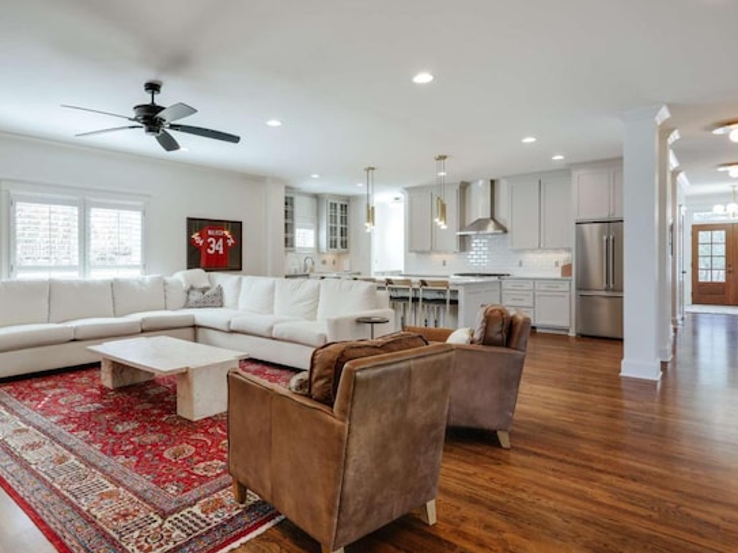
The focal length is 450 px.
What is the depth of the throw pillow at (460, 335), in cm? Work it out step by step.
Edge pixels: (446, 338), (473, 338)
Actual size ≈ 18.4 cm
Size in the image = 473 − 446 = 27 px
Distance = focal length × actual size ÷ size in the image = 450 × 18.4 ÷ 27 = 306.7 cm
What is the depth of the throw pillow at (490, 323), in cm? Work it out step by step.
Edge pixels: (496, 304), (489, 346)
Actual size ≈ 27.1 cm
Size in the image = √((496 − 489)² + (346 − 304)²) = 43 px
Distance = focal length × actual size ÷ size in the image = 450 × 27.1 ÷ 43 = 283.6 cm
